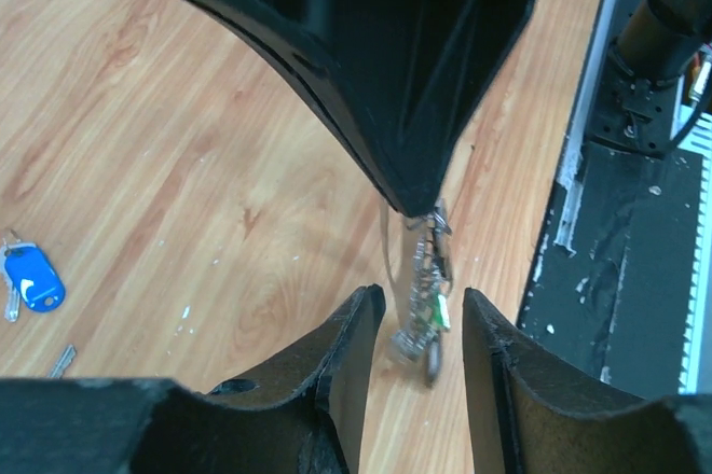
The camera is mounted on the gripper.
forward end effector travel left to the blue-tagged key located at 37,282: 9 centimeters
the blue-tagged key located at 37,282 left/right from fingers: left 25 centimeters
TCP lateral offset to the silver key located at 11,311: left 26 centimeters
